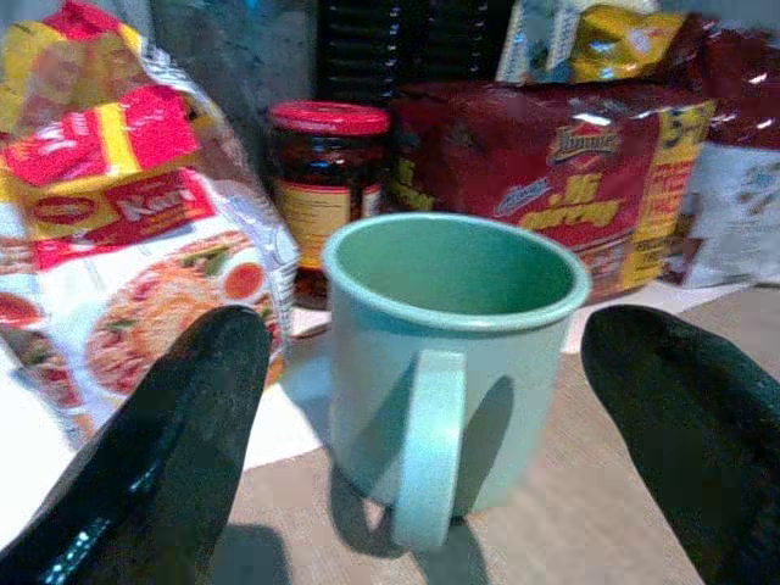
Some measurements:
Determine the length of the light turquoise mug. I'd guess 106 mm.
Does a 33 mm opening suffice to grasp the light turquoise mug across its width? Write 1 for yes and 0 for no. 0
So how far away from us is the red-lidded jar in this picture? Roughly 243 mm from the viewpoint.
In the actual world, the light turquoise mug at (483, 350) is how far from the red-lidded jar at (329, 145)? approx 152 mm
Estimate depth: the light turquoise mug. About 131 mm.
